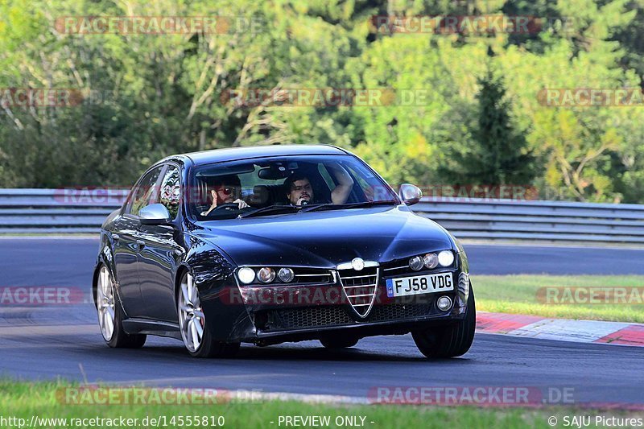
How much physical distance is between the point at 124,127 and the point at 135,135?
1710 millimetres

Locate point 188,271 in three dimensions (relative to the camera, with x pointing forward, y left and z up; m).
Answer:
(18.31, 0.94, -0.40)

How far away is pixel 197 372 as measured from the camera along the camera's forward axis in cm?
1653

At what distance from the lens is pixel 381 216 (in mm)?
19047

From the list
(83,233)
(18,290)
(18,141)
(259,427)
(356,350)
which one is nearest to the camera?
(259,427)

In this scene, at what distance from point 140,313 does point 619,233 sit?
120ft

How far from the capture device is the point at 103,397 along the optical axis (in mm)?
13570

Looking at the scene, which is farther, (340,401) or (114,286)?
(114,286)

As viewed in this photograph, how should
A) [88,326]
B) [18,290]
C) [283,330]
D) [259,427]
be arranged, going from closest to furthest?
[259,427]
[283,330]
[88,326]
[18,290]

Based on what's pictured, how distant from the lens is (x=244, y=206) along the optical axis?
19.5 meters

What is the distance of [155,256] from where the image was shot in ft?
65.4

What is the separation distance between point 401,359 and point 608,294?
51.2 ft

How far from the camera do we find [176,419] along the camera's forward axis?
12.1m

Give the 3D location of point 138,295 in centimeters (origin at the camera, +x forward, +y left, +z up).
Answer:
(2081, 147, -65)

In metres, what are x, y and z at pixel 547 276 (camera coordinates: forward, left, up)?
(39.59, -3.45, -0.95)

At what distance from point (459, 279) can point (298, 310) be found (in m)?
1.34

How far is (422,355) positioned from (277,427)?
26.4 feet

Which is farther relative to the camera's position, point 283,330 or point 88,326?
point 88,326

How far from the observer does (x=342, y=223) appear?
18.3 meters

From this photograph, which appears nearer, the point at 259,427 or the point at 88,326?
the point at 259,427

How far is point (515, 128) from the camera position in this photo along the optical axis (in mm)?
76250

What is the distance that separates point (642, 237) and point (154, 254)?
37445 millimetres

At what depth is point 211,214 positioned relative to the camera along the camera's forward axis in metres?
19.3
